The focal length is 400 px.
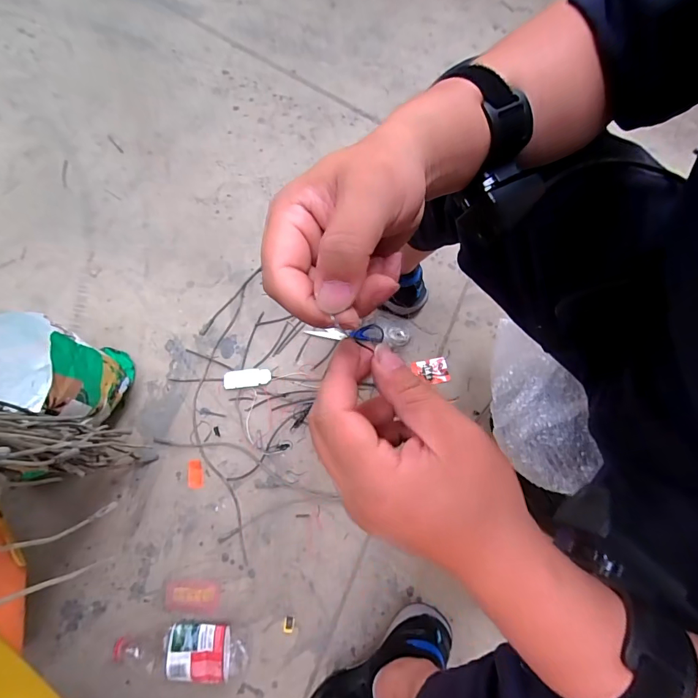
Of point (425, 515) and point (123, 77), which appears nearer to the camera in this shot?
point (425, 515)

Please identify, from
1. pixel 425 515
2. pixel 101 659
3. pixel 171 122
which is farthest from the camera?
pixel 171 122

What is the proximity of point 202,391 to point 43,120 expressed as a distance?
0.888m

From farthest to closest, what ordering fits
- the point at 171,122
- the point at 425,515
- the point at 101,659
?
the point at 171,122, the point at 101,659, the point at 425,515

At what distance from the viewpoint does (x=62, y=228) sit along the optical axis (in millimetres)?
913

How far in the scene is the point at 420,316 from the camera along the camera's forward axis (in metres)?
0.829

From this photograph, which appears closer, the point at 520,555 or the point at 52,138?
the point at 520,555

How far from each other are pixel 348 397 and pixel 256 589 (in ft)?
2.095

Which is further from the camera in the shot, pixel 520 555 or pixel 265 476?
pixel 265 476

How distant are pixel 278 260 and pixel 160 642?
742 millimetres

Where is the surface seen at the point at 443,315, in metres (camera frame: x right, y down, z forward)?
(0.199, -0.071, 0.832)

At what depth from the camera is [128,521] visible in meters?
0.705

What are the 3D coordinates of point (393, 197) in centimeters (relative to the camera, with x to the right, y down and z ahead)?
(2.0, -6.9, 18.0)

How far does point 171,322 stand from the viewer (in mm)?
833

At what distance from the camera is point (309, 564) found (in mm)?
679

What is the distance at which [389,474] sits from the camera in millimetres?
167

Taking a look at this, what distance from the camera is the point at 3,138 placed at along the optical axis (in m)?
1.000

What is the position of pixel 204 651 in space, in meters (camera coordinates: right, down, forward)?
(-0.223, 0.465, 0.610)

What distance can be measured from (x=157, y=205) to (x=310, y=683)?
100.1 centimetres

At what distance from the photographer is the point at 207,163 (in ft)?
3.157

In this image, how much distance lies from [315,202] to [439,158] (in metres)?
0.088

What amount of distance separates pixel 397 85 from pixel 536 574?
1.188 m

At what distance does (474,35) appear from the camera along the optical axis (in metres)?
1.111
